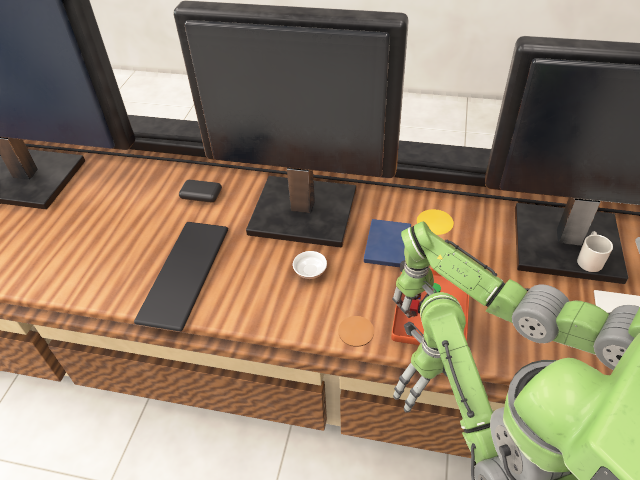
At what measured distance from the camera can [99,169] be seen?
2117 millimetres

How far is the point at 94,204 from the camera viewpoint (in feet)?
6.50

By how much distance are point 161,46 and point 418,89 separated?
1.82 metres

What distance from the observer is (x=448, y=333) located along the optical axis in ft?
3.40

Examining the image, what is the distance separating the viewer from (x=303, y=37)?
1.39m

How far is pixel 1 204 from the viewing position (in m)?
2.00

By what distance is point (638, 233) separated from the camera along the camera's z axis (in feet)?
5.87

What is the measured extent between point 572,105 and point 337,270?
0.79 m

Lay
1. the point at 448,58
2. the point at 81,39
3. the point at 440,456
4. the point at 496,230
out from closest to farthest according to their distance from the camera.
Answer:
the point at 81,39 < the point at 496,230 < the point at 440,456 < the point at 448,58

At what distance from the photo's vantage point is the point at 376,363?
60.09 inches

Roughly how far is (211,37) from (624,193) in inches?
46.25

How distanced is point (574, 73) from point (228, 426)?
1.71m

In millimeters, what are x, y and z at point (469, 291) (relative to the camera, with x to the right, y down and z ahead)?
(333, 115, 1252)

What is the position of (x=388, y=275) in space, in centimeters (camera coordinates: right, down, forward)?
(20.8, 10.8, 170.6)

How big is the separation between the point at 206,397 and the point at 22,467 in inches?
29.72

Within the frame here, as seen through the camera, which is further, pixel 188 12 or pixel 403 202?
pixel 403 202

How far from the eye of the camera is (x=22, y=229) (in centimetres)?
190.5

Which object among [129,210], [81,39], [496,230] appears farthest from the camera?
[129,210]

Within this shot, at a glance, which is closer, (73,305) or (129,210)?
(73,305)

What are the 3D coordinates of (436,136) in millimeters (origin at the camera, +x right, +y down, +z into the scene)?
(715, -635, 3448)

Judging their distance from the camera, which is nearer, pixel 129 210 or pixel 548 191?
pixel 548 191

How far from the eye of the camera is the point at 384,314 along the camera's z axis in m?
1.61

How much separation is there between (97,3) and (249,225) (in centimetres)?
282.1
